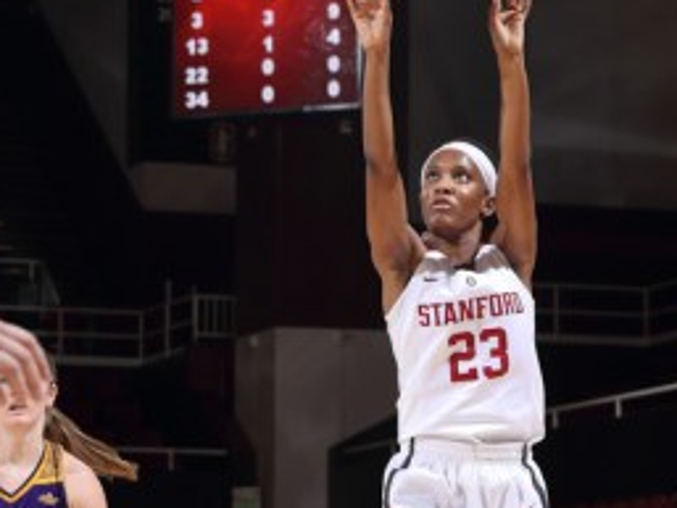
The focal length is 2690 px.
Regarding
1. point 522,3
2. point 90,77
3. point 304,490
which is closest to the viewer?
point 522,3

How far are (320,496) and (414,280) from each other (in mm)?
16689

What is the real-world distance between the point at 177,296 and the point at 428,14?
3.93 meters

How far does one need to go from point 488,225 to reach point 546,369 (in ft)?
19.0

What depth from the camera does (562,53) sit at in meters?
25.8

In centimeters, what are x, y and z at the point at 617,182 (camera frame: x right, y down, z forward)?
(269, -69, 2595)

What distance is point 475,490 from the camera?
7.31 metres

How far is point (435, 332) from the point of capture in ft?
24.2

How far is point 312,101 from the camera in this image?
60.8 ft

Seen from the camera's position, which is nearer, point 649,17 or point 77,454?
point 77,454

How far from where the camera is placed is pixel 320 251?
24.2 metres

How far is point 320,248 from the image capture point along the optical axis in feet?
79.5

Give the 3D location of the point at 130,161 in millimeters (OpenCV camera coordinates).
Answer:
(-2046, -906, 26446)

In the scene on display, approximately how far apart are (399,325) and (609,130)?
735 inches

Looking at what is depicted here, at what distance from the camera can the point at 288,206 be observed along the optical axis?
79.2 feet

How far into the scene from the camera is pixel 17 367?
8.39 feet

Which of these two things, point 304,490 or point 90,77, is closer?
point 304,490

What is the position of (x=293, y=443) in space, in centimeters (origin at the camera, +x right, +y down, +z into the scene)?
(-40, 170, 2415)

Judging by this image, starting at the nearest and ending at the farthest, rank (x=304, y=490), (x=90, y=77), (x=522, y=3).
1. (x=522, y=3)
2. (x=304, y=490)
3. (x=90, y=77)

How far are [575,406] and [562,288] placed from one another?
3.72 m

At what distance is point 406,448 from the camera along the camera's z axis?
7.43 meters

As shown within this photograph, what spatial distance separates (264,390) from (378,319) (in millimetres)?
1219
